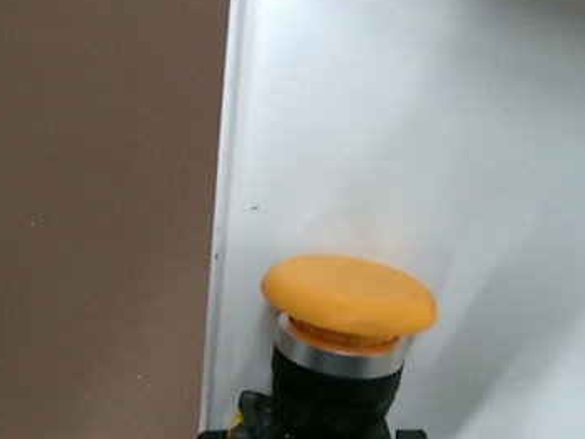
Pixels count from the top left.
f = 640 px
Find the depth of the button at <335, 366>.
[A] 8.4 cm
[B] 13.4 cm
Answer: B
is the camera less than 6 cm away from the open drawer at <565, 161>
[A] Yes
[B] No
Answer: B
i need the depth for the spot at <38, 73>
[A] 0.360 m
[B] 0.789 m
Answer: A
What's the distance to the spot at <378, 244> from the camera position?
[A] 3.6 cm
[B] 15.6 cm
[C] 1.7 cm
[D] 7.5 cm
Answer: B
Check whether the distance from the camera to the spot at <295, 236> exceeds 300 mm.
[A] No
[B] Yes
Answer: A
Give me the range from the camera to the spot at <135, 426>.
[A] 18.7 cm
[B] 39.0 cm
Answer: B
